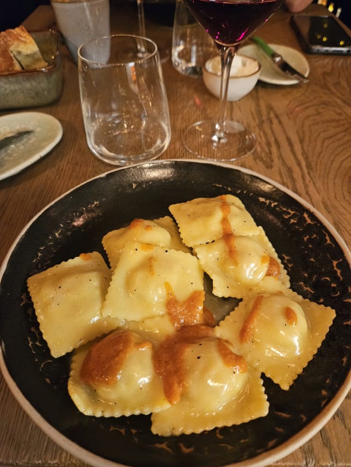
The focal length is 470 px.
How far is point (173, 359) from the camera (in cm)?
34.0
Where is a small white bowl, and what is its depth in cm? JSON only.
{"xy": [236, 77], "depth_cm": 53.7}
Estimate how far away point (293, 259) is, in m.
0.392
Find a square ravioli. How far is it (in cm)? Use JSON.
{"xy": [277, 333], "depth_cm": 34.8}
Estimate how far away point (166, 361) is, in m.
0.342
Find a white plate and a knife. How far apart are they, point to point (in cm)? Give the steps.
White plate: pixel (272, 68), depth ≈ 62.6 cm
Knife: pixel (279, 61), depth ≈ 60.8 cm
Gap in the image plane ≈ 0.6 cm
Depth gap = 62.6 - 60.8 = 1.8 cm
Distance = √(gap in the image plane² + depth gap²) = √(0.6² + 1.8²) = 1.9 cm
